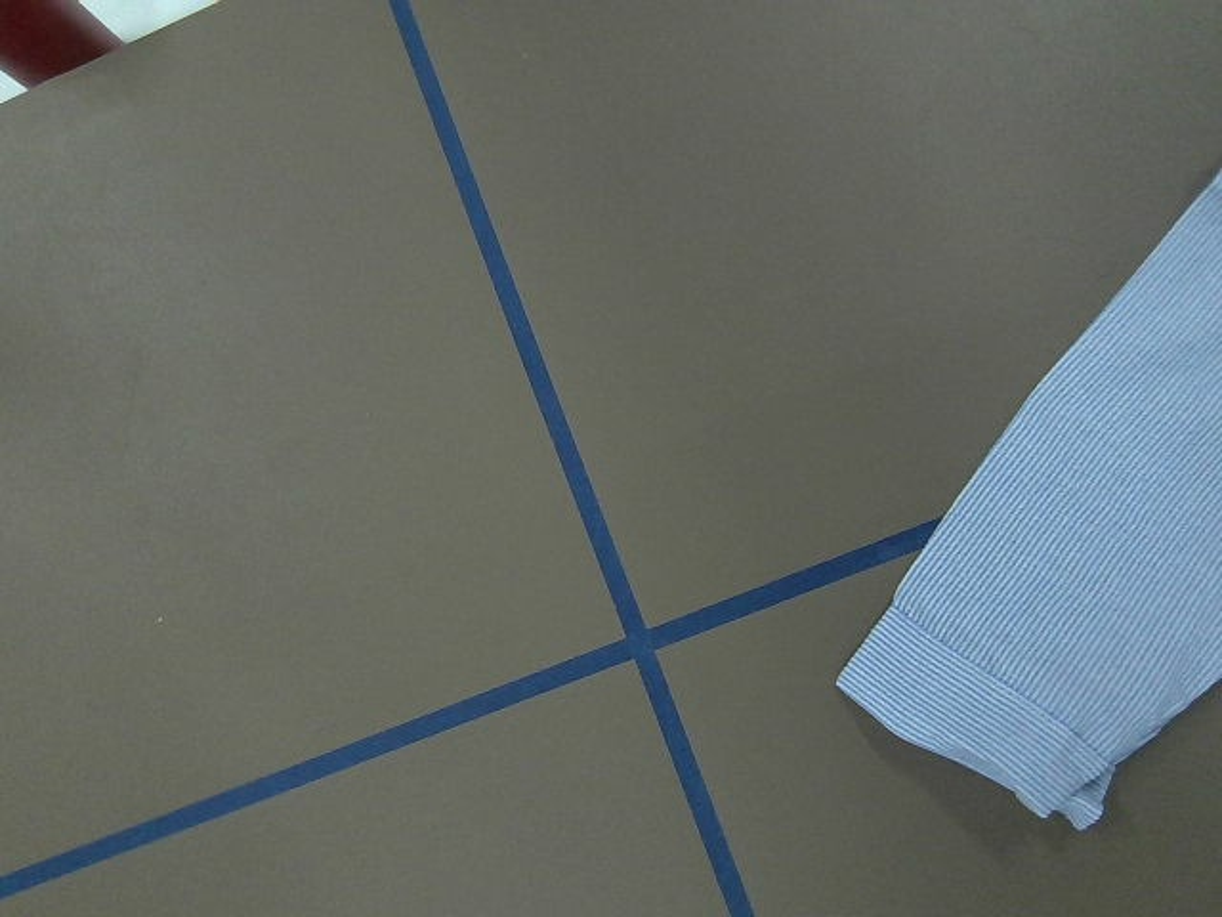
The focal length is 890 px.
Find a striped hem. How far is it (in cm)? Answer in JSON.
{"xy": [944, 705], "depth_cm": 37.8}
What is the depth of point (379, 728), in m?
0.419
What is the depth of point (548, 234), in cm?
44.1
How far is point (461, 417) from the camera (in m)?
0.434
